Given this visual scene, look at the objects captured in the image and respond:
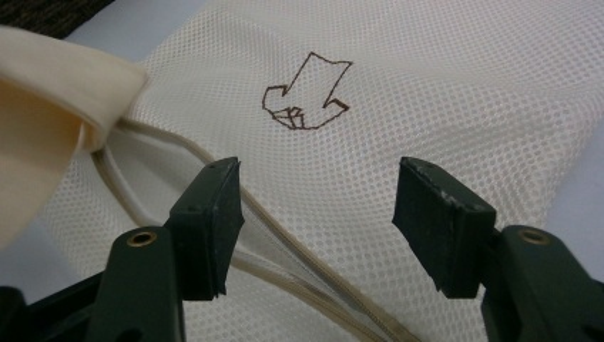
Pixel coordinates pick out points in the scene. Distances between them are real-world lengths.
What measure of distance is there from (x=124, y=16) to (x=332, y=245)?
310mm

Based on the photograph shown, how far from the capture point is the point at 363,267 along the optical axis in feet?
0.438

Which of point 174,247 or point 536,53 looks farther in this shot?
point 536,53

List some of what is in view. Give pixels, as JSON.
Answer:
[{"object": "mesh", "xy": [318, 204]}]

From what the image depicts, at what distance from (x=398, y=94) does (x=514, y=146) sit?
6.5cm

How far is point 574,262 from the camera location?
0.061m

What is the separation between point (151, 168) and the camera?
0.190m

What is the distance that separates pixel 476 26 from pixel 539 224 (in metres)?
0.140

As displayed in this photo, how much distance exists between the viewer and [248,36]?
242 mm

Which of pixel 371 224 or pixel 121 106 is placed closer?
pixel 371 224

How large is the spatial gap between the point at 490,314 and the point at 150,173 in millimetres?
184

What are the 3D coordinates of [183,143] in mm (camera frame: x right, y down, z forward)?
(-70, -16, 183)

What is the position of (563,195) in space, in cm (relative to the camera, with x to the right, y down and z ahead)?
(12.6, 1.2, 14.8)

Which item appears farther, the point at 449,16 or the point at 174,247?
the point at 449,16

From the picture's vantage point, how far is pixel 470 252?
74mm

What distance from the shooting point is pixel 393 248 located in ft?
0.451

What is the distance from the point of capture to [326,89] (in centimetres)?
19.9

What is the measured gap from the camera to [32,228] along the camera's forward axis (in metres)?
0.196
